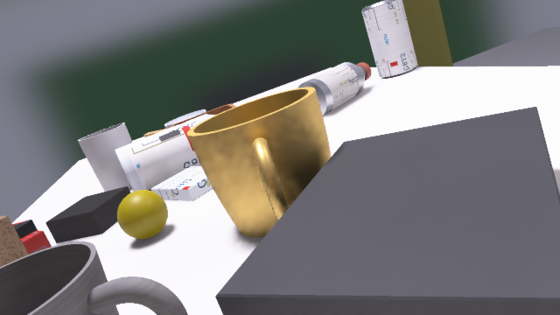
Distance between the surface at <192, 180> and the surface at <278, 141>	8.3 in
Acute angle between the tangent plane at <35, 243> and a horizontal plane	90°
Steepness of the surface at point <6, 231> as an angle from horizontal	90°
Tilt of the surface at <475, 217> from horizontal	0°
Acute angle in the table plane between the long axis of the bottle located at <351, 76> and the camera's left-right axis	48°
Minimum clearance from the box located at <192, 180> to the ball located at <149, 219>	1.7 in
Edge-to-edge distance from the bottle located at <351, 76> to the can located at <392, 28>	1.4 in
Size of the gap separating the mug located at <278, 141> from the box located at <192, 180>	3.7 in
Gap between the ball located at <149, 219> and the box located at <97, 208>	2.5 in
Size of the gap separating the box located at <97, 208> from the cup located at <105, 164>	2.5 in
